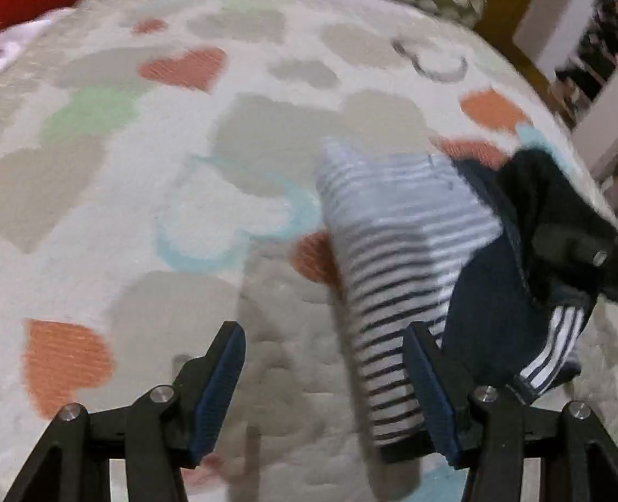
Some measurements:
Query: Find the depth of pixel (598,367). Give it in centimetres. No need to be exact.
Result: Roughly 18 centimetres from the viewpoint.
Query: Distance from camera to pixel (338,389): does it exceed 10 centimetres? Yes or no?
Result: yes
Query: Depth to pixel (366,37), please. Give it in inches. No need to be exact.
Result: Its depth is about 15 inches.
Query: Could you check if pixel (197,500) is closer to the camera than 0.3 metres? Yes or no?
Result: yes
